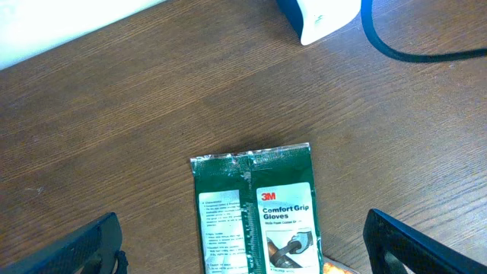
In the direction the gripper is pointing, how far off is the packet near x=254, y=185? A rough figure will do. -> 16 centimeters
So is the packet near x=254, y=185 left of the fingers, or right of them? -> right
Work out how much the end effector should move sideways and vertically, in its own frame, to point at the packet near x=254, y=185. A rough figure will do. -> 1 centimeter to the right / 10 centimeters down
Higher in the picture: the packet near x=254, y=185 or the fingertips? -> the packet near x=254, y=185
